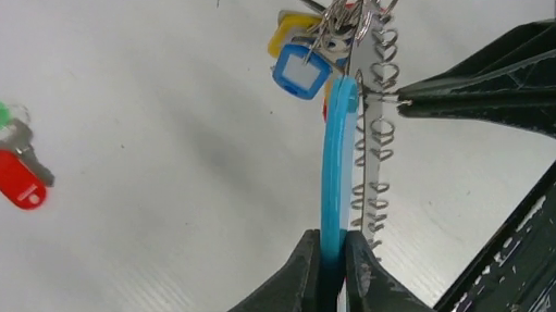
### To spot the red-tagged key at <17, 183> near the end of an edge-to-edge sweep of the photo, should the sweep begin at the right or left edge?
right

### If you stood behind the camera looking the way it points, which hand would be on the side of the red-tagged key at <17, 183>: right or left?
left

